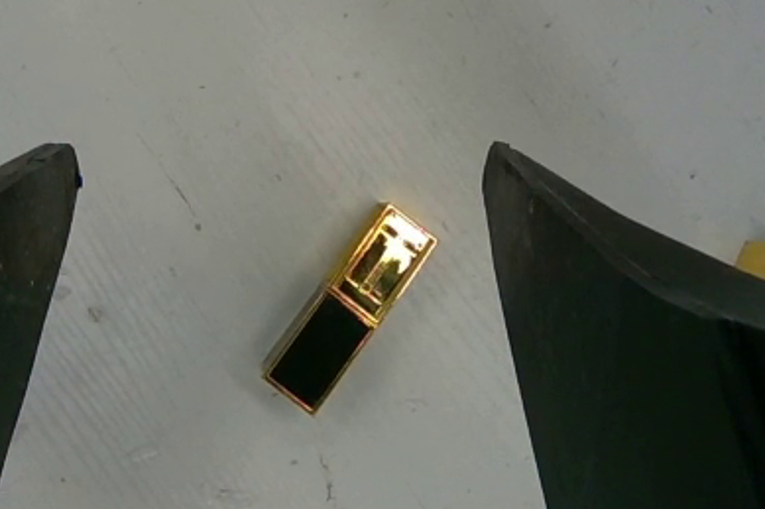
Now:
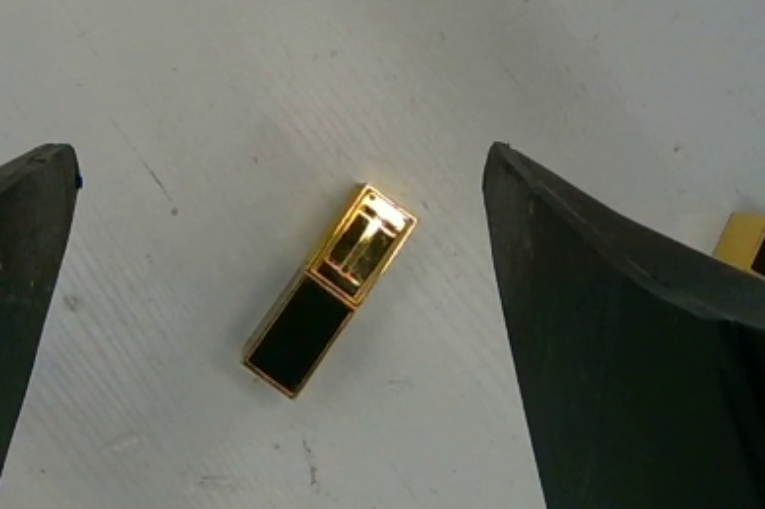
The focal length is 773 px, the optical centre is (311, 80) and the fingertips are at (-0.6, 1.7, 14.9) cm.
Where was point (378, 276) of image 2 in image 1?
[398, 295]
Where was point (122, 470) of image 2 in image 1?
[141, 481]
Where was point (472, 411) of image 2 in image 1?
[488, 432]
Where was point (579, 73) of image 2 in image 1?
[597, 99]
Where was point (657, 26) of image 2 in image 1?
[675, 54]
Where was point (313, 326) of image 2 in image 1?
[333, 343]
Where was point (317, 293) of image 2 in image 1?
[338, 311]
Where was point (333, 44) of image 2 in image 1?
[356, 65]
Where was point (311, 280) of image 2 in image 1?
[332, 297]
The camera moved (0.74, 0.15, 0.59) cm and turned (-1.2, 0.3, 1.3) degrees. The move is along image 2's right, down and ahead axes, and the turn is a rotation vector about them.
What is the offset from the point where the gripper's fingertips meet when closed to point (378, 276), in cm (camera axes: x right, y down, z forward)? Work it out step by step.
In image 1: (398, 295)
Lens distortion: small
With the camera's turn undone = (398, 295) rotated by (1.2, -0.3, -1.3) degrees = (398, 276)
Parallax in x = 398 - 378 = 20 px
Pixels from centre = 398 - 311 = 87 px
Depth = (focal length · move right - pixels from centre · move ahead) / parallax = (773 · 0.74 - 87 · 0.59) / 20 = (572.02 - 51.33) / 20 = 520.69 / 20 = 26.0 cm
Right of the camera = (x - centre x) · depth / focal length = (378 - 311) · 26.0 / 773 = 2.3 cm
Down from the camera = (y - centre y) · depth / focal length = (276 - 80) · 26.0 / 773 = 6.6 cm
Offset = (right, down, depth) - fingertips = (2.3, 6.6, 26.0) - (-0.6, 1.7, 14.9) = (2.9, 4.9, 11.1) cm
Between the fingers? no
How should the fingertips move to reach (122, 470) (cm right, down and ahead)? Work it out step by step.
In image 1: (141, 481)
Lens distortion: small
With the camera's turn undone = (141, 481) rotated by (1.2, -0.3, -1.3) degrees = (147, 465)
Parallax in x = 147 - 122 = 25 px
Pixels from centre = 147 - 311 = -164 px
Depth = (focal length · move right - pixels from centre · move ahead) / parallax = (773 · 0.74 - (-164) · 0.59) / 25 = (572.02 - (-96.76)) / 25 = 668.78 / 25 = 26.8 cm
Right of the camera ≈ -6.6 cm
Down from the camera ≈ 13.7 cm
Offset = (right, down, depth) - fingertips = (-6.6, 13.7, 26.8) - (-0.6, 1.7, 14.9) = (-6.0, 12.0, 11.9) cm
Between the fingers? no
